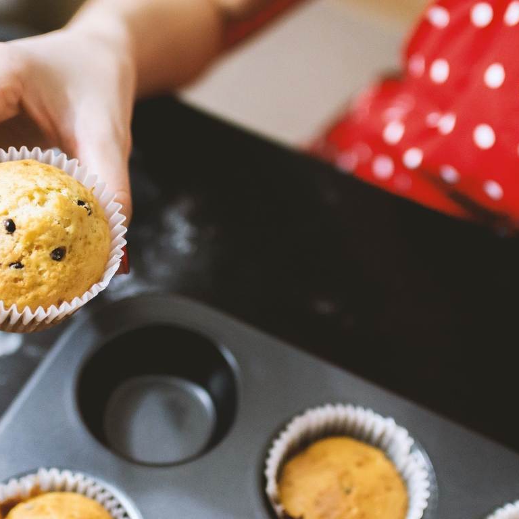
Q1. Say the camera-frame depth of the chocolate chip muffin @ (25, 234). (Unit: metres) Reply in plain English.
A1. The depth is 0.36 m.

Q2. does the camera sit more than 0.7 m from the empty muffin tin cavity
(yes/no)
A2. No

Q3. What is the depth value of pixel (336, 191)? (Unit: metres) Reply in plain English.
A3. 0.48 m from the camera.

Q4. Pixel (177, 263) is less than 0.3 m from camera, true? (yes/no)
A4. No

